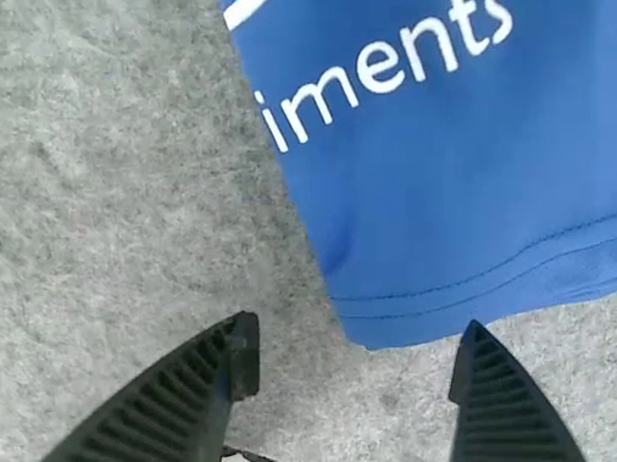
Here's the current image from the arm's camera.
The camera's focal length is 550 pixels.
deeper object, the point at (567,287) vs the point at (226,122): point at (226,122)
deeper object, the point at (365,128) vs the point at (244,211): point at (244,211)
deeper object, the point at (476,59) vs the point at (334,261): point at (334,261)
